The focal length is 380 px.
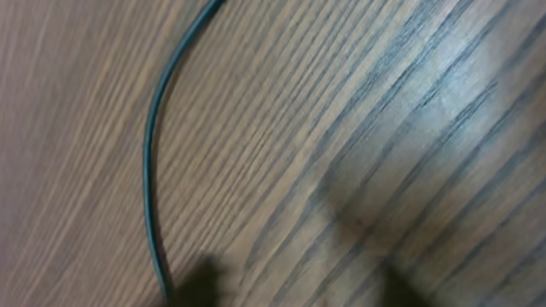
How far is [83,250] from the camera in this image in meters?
0.238

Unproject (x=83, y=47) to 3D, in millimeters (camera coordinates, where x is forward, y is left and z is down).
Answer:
(212, 102, -57)

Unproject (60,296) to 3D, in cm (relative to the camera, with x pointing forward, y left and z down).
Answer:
(25.9, 13.4, 9.1)

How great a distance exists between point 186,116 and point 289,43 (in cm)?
6.2

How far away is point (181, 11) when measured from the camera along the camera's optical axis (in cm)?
17.1

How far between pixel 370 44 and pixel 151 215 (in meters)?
0.136

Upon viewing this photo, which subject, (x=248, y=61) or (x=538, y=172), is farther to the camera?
(x=248, y=61)

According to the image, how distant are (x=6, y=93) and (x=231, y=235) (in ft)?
0.631

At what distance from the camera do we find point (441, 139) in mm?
120

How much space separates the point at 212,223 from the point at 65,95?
121 millimetres

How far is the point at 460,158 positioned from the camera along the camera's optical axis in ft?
0.386

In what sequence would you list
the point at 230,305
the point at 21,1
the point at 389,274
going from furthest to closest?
1. the point at 21,1
2. the point at 230,305
3. the point at 389,274

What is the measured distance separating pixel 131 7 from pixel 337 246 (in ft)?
0.482

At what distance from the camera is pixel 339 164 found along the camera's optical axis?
14.1cm

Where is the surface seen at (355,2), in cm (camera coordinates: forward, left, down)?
(12.8, -2.9, -5.2)

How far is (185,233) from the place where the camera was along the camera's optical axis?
18.9 cm

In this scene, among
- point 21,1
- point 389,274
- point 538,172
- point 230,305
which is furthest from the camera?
point 21,1

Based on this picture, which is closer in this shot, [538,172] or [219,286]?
[538,172]

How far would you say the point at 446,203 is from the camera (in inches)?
4.80

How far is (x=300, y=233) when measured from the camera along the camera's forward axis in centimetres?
15.4

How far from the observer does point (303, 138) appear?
14.7 centimetres

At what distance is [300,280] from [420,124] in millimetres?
80
